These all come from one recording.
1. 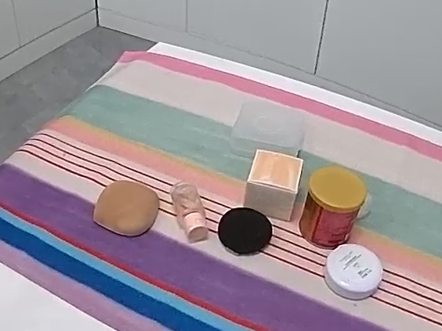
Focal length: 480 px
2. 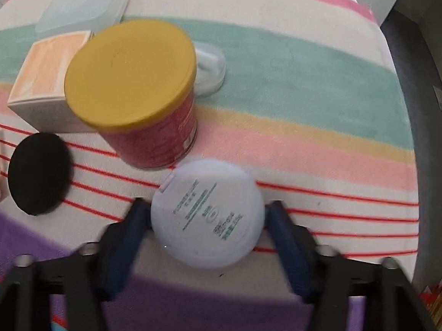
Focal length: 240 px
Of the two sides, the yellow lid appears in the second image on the left.
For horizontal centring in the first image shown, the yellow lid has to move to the left.
